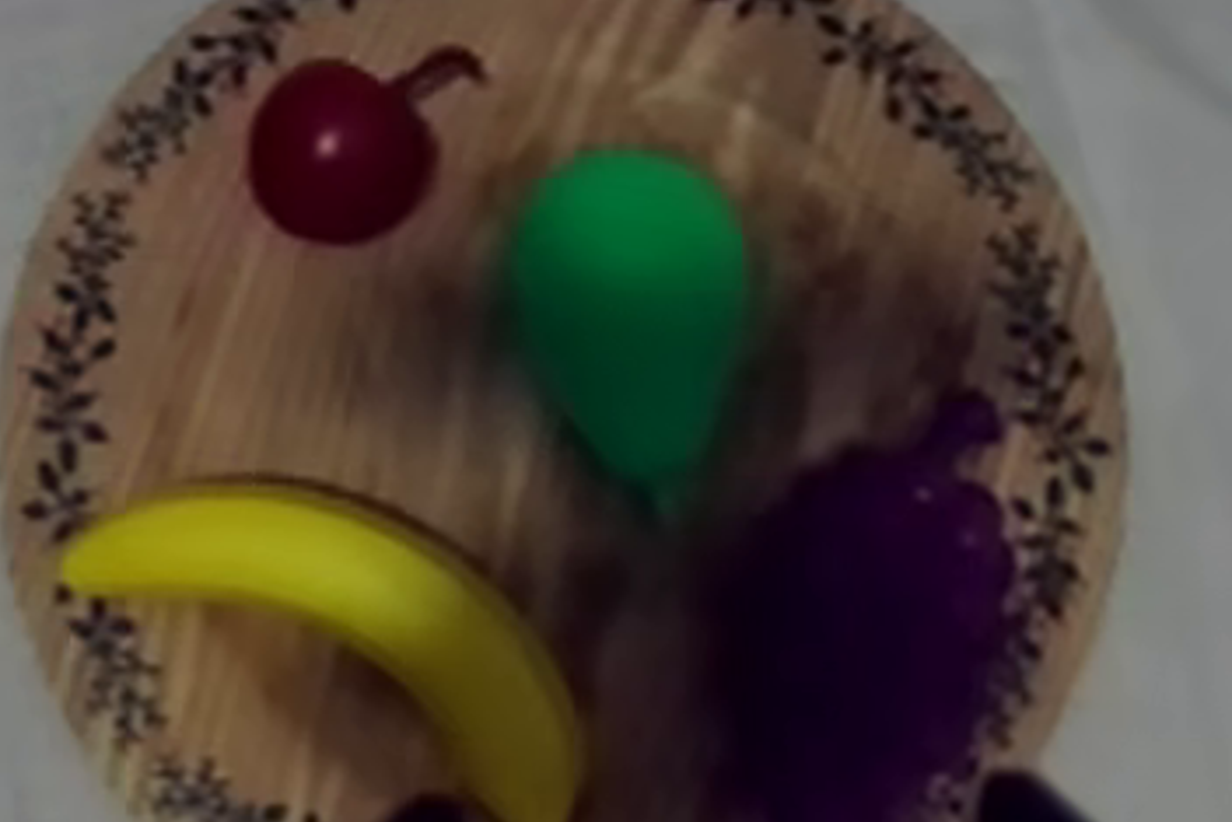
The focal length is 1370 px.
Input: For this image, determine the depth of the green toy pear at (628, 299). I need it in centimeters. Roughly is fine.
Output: Somewhere near 32 centimeters.
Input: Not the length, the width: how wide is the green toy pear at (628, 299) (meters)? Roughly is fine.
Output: About 0.06 meters.
